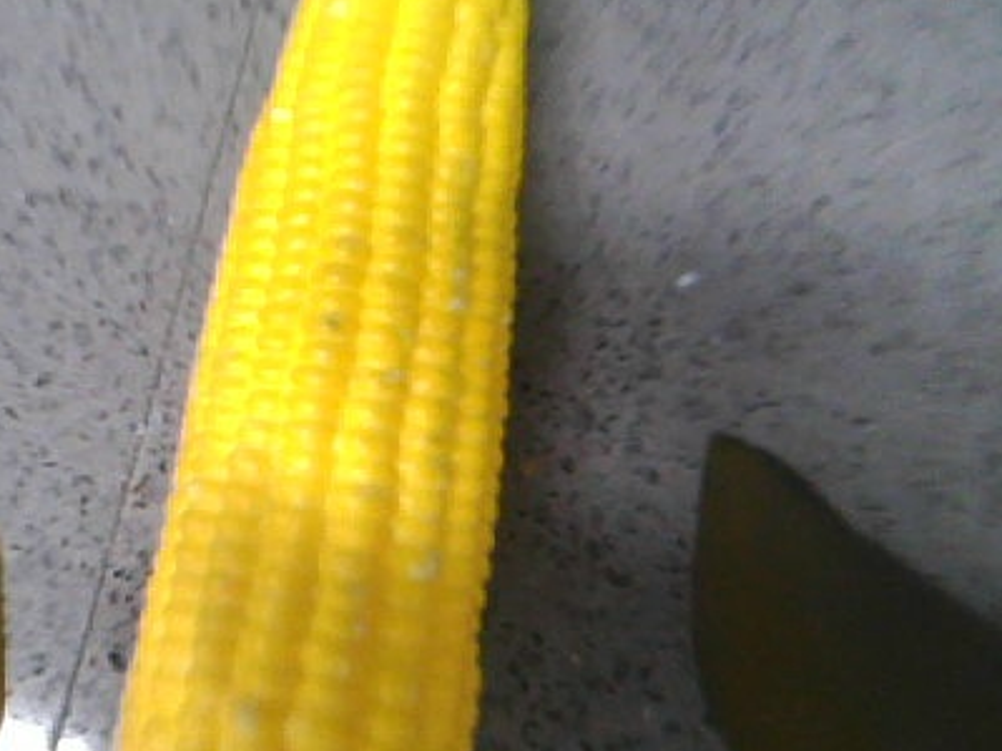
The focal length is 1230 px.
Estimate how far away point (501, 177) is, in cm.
19.3
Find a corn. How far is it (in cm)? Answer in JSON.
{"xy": [302, 684], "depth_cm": 15.9}
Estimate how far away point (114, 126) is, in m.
0.236
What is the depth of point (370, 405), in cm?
17.0
